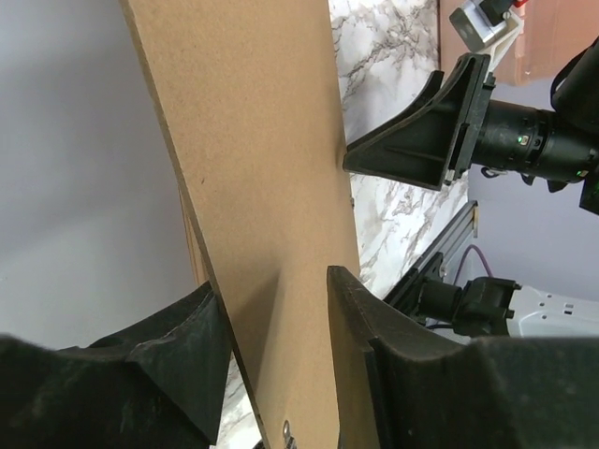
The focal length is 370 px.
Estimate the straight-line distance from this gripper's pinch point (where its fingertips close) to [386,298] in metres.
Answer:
0.408

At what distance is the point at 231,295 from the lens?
0.390 feet

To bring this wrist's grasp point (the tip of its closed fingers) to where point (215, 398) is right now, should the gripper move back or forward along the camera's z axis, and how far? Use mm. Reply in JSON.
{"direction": "back", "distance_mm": 52}

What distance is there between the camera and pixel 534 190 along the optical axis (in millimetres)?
716

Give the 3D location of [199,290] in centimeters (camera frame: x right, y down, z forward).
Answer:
(-3.1, 1.9, 11.2)

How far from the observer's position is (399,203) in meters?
0.513

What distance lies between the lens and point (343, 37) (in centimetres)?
35.7

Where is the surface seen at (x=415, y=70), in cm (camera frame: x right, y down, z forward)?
(15.1, -21.2, 48.7)

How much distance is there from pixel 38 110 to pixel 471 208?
31.02 inches

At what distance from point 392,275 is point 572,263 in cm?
46.0

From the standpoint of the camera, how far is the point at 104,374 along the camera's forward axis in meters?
0.042

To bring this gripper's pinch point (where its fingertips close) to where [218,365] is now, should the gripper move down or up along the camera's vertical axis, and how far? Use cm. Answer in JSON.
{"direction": "down", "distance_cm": 1.9}

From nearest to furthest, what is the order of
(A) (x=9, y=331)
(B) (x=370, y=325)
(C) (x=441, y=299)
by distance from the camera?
(B) (x=370, y=325) < (A) (x=9, y=331) < (C) (x=441, y=299)

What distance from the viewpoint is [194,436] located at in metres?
0.077

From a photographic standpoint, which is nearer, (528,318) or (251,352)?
(251,352)

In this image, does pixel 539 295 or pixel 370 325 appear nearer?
pixel 370 325

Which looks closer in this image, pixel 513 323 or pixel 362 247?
pixel 362 247

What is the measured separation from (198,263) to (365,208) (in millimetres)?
237

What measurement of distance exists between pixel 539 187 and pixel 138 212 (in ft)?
2.448

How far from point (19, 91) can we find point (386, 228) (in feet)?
1.348

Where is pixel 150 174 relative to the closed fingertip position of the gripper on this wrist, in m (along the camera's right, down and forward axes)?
(-0.088, -0.053, 0.078)

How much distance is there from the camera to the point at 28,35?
0.170 meters

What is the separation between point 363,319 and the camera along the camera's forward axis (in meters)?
0.088

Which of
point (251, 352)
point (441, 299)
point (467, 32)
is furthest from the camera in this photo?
point (441, 299)

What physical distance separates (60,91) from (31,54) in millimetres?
18

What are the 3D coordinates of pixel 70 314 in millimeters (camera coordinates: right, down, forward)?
(-130, 48, 203)

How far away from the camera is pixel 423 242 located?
608 mm
